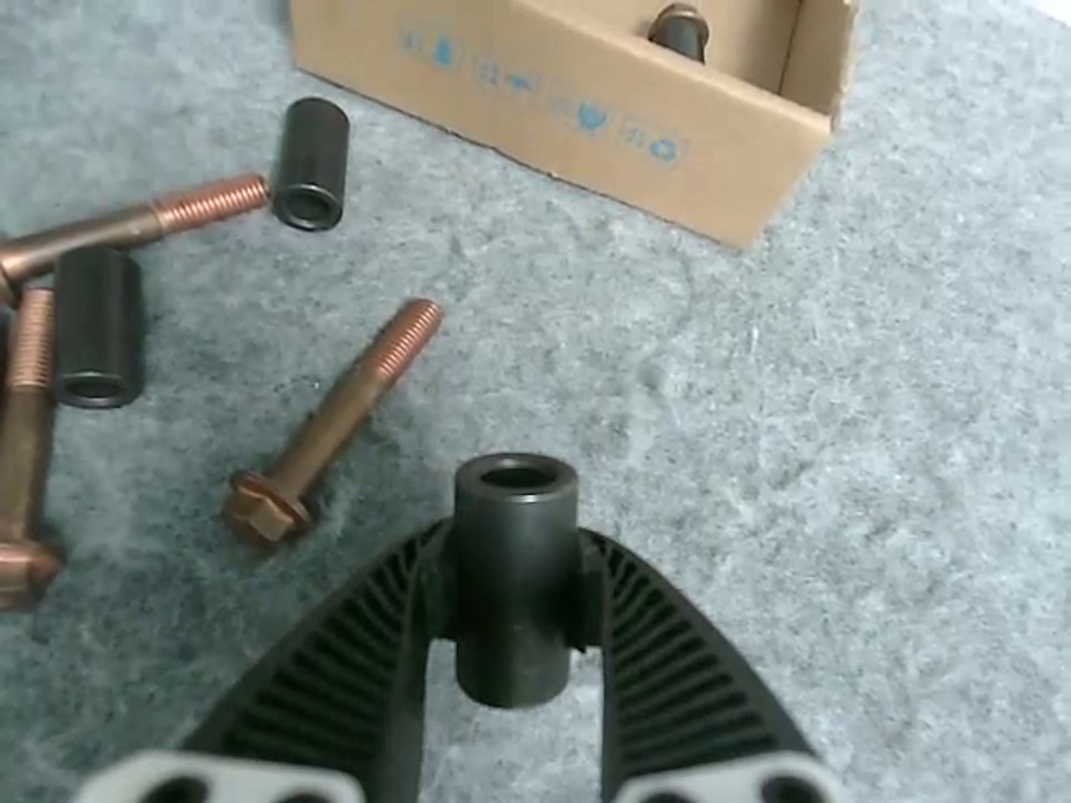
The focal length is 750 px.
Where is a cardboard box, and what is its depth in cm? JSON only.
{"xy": [569, 109], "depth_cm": 21.0}
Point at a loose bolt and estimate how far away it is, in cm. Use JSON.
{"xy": [337, 420], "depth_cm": 17.4}
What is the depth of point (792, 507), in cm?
20.0
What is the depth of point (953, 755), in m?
0.179
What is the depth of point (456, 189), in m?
0.223
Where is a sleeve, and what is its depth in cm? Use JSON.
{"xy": [516, 586], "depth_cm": 11.7}
